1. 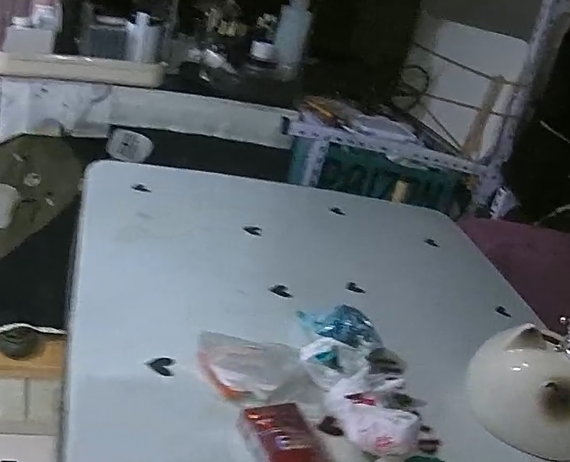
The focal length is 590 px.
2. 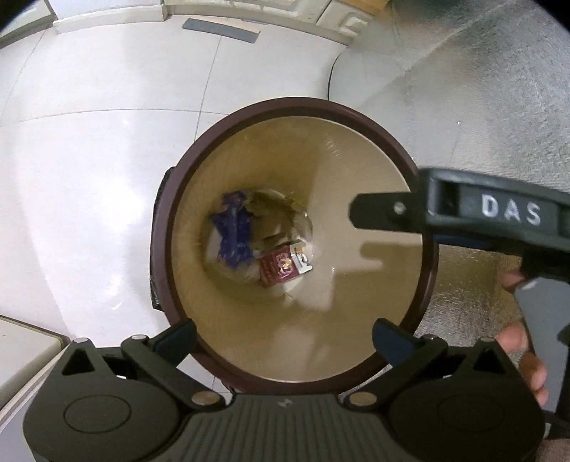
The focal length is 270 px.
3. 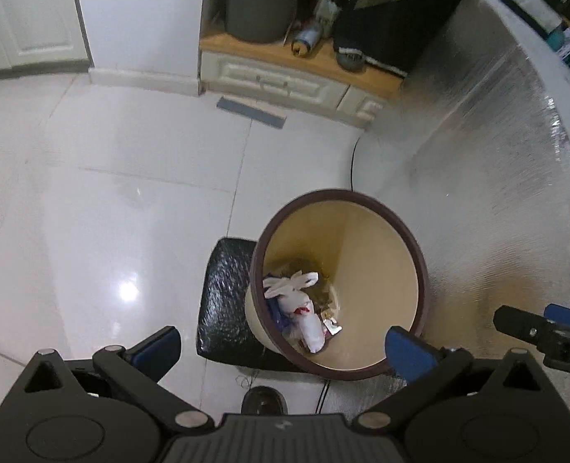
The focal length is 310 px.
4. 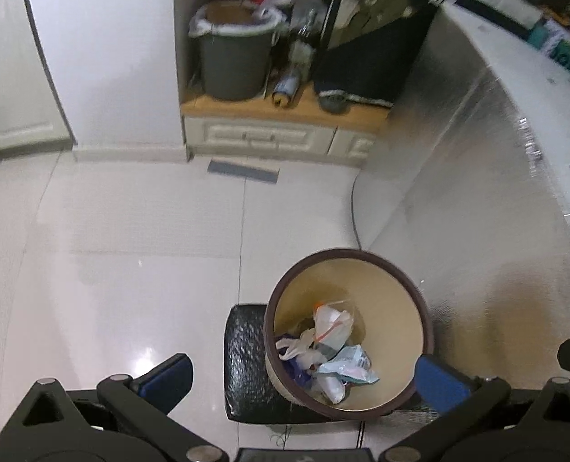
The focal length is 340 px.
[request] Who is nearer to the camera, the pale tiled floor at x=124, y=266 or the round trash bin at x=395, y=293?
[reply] the round trash bin
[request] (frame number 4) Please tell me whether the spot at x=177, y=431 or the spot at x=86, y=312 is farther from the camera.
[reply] the spot at x=86, y=312
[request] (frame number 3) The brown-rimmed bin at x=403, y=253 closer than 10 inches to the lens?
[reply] no
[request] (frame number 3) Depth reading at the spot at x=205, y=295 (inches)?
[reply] 23 inches
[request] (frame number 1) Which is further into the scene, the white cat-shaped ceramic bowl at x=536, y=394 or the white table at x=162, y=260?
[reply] the white table
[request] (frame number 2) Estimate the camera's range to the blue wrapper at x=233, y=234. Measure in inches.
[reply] 15 inches
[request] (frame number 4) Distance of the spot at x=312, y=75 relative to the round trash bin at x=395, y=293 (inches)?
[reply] 31 inches
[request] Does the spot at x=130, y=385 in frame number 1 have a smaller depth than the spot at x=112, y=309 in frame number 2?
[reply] yes
